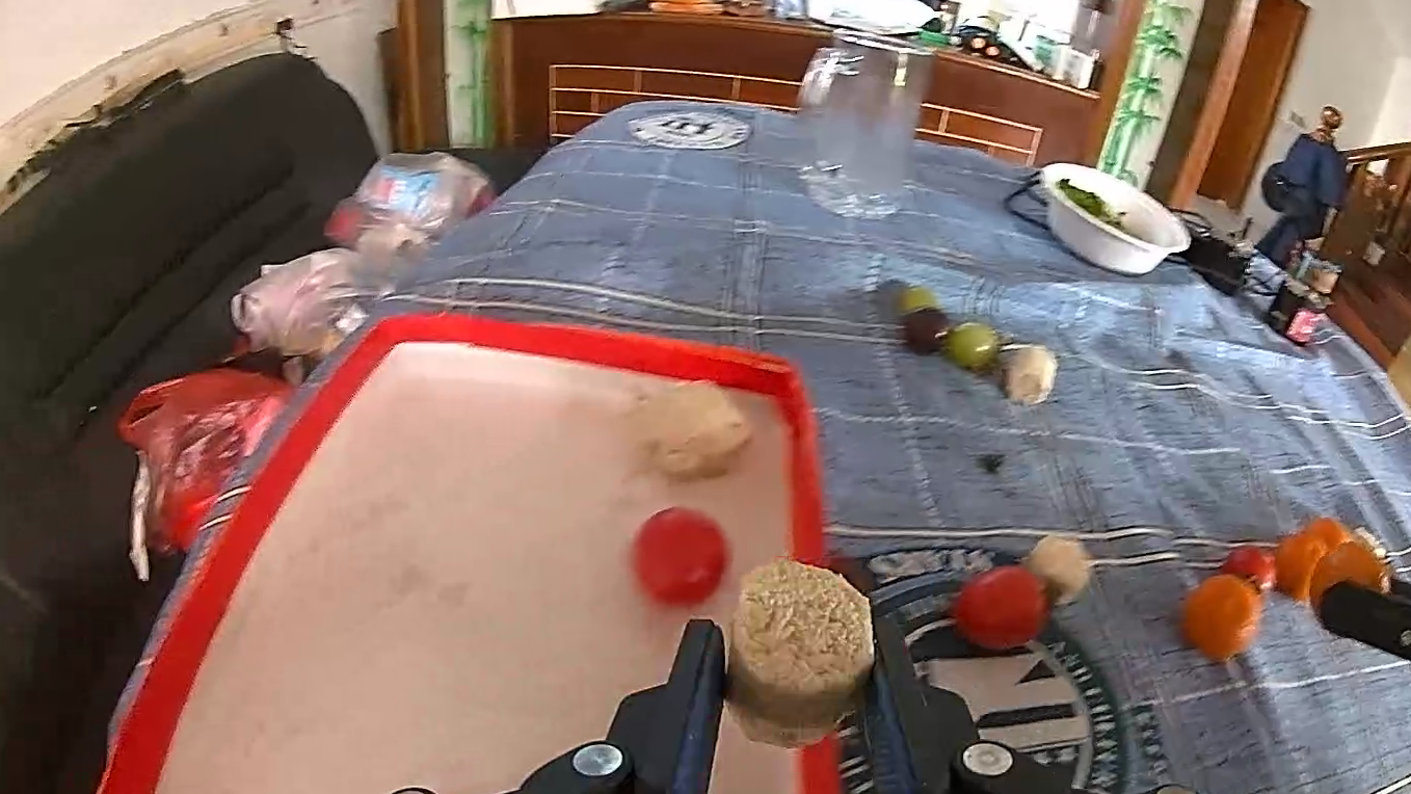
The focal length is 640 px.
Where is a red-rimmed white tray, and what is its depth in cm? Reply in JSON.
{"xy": [449, 332], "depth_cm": 26.3}
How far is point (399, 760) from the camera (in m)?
0.148
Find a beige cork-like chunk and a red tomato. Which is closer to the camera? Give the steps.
Beige cork-like chunk: at (804, 644), depth ~ 10.4 cm
Red tomato: at (680, 556), depth ~ 19.9 cm
Comparison: 10.4 < 19.9
Answer: beige cork-like chunk
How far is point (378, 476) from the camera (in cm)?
21.9
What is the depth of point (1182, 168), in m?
1.096
